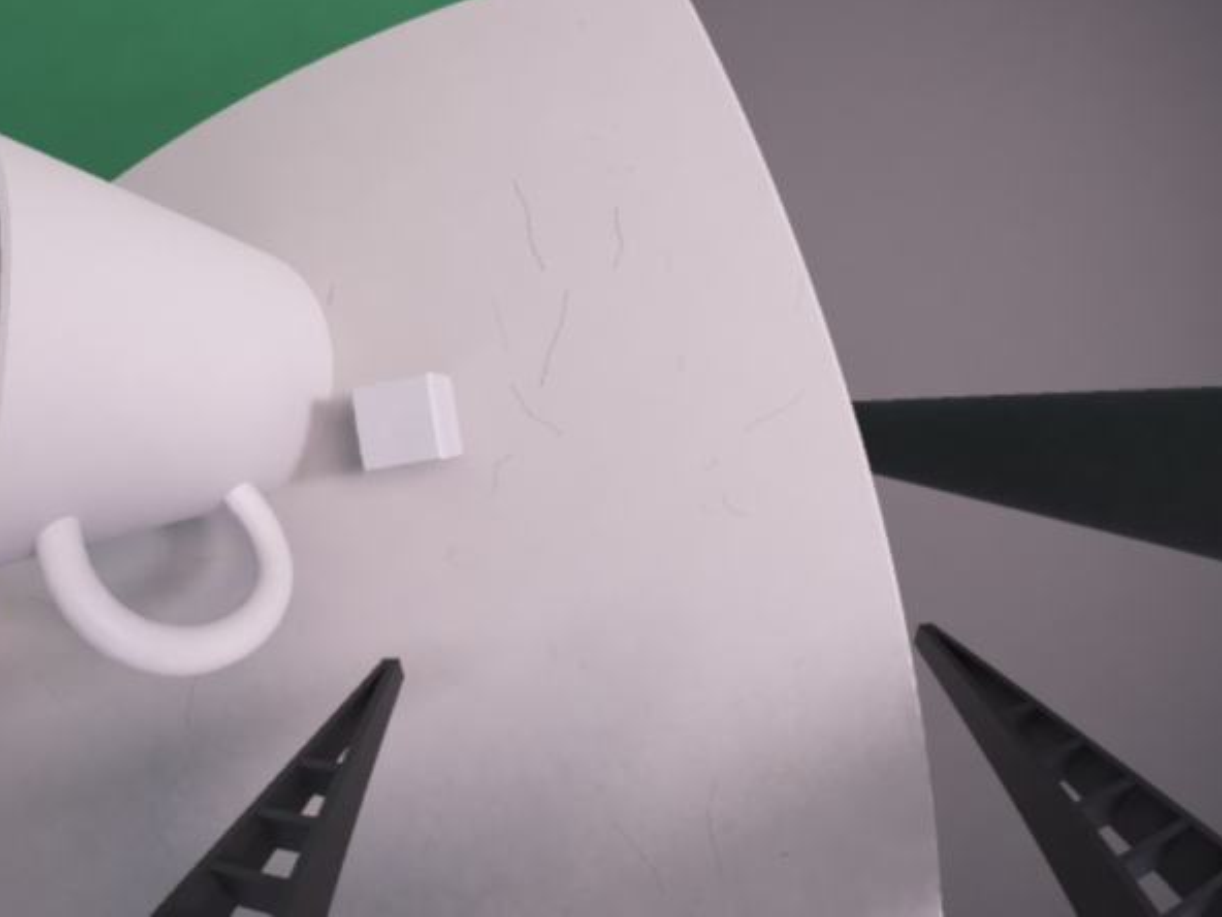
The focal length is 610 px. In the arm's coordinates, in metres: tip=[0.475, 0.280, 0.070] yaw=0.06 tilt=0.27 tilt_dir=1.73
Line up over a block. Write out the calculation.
Block: at (405, 420)
Spot straight below the gripper: (648, 568)
Gap right in the picture: about -0.059 m
Gap up in the picture: about 0.044 m
Picture right, in the arm's axes = (cos(yaw), sin(yaw)) = (cos(0.06), sin(0.06)) = (0.998, 0.060)
Picture up, in the arm's axes = (-sin(yaw), cos(yaw)) = (-0.060, 0.998)
Move = gap right * picture right + gap up * picture up = -0.059 * (0.998, 0.060) + 0.044 * (-0.060, 0.998) = (-0.062, 0.040) m
Goal = tip + move = (0.475, 0.280) + (-0.062, 0.040) = (0.413, 0.320) m
Distance to move = sqrt((-0.062)^2 + 0.040^2) = 0.074 m
Already lined up (within 0.02 m)? 0.074 >= 0.02, so no
